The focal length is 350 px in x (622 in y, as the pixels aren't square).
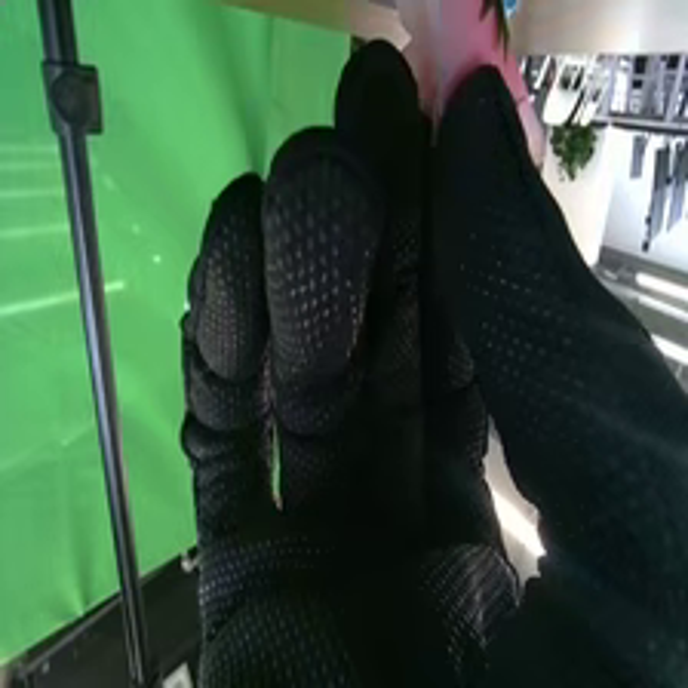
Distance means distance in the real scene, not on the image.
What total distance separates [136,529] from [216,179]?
2.459 ft

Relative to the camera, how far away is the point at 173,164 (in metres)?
1.076

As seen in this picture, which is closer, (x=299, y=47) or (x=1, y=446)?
(x=1, y=446)

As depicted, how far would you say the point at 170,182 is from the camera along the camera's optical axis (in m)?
1.077

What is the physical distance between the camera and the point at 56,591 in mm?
1052

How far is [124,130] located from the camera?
3.161 feet

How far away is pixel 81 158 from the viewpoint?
29.7 centimetres

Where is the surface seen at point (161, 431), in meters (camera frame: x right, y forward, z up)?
(-0.651, 1.209, -0.177)

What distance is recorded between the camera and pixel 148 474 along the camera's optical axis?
1.209 meters

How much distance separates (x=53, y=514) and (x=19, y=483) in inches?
4.05

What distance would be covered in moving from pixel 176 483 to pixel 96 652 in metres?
1.242

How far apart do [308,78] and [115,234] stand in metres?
0.760

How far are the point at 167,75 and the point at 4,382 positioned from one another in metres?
0.623

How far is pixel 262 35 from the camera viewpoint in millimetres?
1235

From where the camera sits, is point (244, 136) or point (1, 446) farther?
point (244, 136)

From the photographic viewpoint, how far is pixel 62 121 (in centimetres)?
28.0

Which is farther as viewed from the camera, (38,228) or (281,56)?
(281,56)

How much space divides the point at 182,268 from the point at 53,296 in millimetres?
341

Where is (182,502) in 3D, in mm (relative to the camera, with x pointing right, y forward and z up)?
(-638, 1339, -350)

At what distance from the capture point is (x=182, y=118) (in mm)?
1072

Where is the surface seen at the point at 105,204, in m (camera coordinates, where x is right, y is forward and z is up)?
(-0.676, 0.963, 0.217)
